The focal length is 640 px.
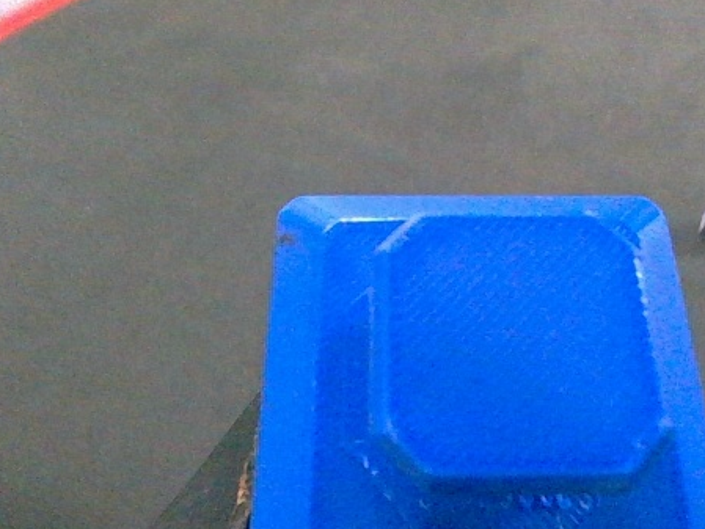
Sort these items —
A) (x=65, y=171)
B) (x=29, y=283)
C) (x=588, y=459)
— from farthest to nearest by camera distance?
1. (x=65, y=171)
2. (x=29, y=283)
3. (x=588, y=459)

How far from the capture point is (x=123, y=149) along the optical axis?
0.547 meters

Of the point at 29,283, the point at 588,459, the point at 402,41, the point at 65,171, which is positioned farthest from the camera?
the point at 402,41

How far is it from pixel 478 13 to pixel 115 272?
54.6cm

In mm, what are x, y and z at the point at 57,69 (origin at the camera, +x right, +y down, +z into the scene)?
(-296, -197, 655)

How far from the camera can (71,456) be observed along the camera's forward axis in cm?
34.3

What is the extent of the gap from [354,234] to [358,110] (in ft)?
1.771

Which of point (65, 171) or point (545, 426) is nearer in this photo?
point (545, 426)

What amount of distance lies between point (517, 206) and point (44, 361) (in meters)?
0.378

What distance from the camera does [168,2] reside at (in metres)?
0.783

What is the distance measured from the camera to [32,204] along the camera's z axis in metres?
0.494

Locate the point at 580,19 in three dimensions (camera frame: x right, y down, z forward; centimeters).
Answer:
(27.6, -29.8, 74.3)

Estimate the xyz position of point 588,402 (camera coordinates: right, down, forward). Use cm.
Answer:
(2.3, 1.4, 6.1)

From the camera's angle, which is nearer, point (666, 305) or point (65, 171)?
point (666, 305)

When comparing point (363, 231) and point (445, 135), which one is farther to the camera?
point (445, 135)

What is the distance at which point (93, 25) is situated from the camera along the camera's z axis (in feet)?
2.404

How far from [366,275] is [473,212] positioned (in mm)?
13

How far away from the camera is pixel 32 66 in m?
0.662

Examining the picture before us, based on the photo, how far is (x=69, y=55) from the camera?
679 mm

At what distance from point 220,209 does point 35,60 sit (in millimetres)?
343

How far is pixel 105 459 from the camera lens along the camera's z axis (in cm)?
34.0

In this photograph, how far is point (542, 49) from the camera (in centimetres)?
68.3

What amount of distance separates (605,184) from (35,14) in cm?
66.9
